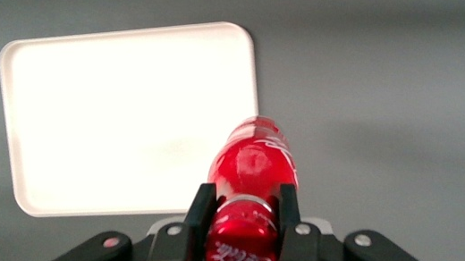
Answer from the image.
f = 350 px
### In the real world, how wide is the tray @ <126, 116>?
10 in

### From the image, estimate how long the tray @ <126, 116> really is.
14 in

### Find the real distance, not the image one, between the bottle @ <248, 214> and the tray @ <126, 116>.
16 in

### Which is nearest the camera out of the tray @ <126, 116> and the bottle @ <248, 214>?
the bottle

